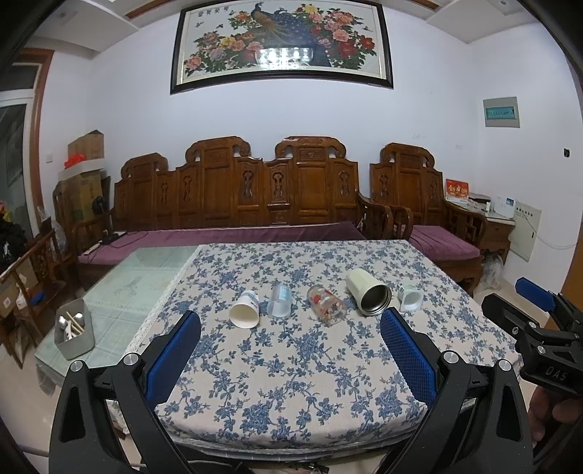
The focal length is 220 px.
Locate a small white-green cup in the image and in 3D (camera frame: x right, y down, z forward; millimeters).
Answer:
(410,297), at (319, 133, 529)

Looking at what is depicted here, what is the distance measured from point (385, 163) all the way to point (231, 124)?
1219 mm

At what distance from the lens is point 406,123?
1454 mm

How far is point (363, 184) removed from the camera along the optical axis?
163.9cm

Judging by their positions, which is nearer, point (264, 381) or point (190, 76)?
point (264, 381)

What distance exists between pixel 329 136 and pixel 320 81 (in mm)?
472

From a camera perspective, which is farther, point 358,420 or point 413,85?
point 413,85

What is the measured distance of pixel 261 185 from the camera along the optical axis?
1576mm

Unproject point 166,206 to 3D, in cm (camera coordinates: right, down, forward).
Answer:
(-100.5, -33.7, 159.0)

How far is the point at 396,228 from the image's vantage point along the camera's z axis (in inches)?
47.88

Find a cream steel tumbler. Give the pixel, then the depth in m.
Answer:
(368, 292), 0.544 m

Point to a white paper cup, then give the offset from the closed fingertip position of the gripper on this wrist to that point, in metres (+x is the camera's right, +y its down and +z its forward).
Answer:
[245,310], offset (-0.104, 0.107, 0.360)

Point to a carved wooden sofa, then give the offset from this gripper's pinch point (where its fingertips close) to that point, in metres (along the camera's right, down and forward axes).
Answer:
[237,197], offset (-0.396, -0.406, 1.459)

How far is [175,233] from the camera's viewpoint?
1.504 metres

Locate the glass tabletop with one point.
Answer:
(139, 277)

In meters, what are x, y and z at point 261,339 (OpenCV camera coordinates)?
(-0.066, 0.205, 0.469)

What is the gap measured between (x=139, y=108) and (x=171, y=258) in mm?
1596

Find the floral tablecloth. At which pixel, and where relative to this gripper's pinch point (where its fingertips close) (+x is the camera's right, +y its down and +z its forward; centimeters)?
(292, 365), offset (0.2, 19.6, 27.0)

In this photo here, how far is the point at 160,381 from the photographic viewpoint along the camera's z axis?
0.212 feet

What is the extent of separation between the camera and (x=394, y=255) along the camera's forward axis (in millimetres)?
857

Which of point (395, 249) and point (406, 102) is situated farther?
point (406, 102)

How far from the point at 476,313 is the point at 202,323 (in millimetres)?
768

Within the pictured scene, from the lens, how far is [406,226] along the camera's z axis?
1.077 metres
